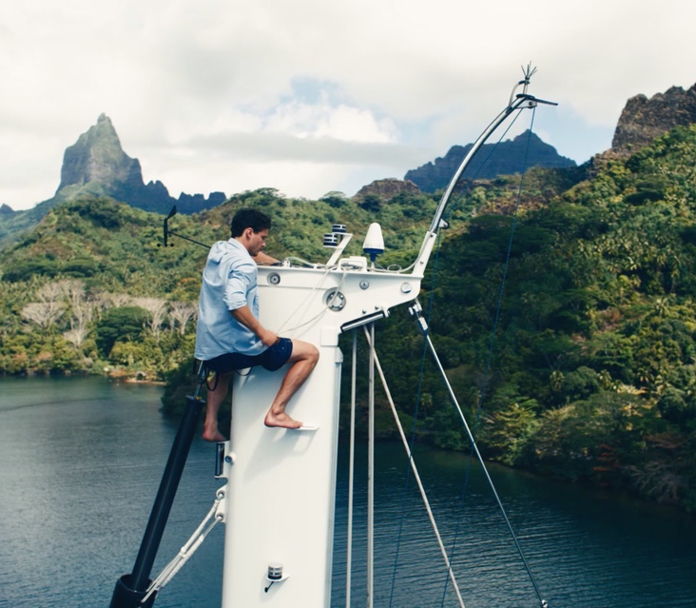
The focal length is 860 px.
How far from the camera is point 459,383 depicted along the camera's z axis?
38941mm

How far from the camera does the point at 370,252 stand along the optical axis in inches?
177

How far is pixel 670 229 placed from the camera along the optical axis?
47.7m

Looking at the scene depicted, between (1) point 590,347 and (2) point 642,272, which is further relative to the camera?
(2) point 642,272

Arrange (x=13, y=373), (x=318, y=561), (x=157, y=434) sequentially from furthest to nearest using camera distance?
(x=13, y=373) > (x=157, y=434) > (x=318, y=561)

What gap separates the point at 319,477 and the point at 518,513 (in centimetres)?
2396

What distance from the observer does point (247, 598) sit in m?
3.92

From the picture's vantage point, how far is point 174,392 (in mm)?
47037

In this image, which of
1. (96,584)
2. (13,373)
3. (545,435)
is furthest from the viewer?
(13,373)

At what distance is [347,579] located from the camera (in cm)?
403

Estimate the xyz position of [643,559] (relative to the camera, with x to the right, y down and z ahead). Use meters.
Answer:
(7.77, 6.73, 22.78)

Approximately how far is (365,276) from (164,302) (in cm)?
6639

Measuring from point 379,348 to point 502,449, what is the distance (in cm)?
1131

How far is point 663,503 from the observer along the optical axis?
1115 inches

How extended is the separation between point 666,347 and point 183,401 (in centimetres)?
2404

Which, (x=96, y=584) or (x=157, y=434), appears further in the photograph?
(x=157, y=434)

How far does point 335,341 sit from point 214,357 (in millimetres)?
563

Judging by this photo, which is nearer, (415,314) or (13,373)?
(415,314)

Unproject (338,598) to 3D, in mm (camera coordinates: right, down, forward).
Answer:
(-206, 6064, 17832)

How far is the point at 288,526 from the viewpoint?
154 inches

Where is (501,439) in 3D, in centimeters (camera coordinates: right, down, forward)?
(618, 543, 3476)

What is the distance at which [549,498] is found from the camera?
28723 mm

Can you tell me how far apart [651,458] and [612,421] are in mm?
2061
